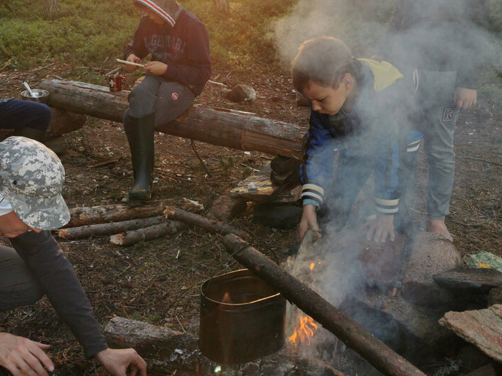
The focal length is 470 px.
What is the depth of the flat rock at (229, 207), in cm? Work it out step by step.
Endpoints: (212, 202), (241, 213)
True span ≈ 27.5 cm
Apparent span = √((241 - 212)² + (213 - 202)²) = 31 px
Depth = focal length × true span / apparent span = 470 × 27.5 / 31 = 416.9 cm
